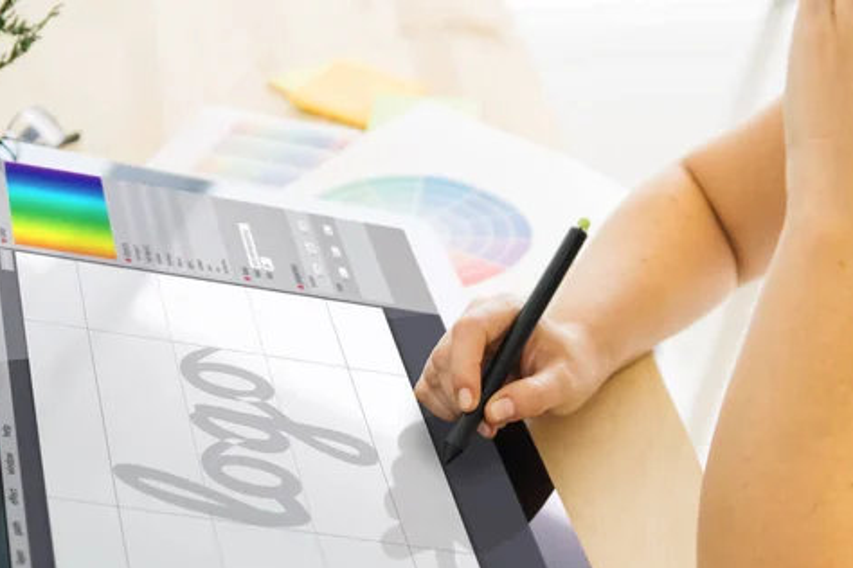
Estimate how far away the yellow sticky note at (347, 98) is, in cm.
177.3
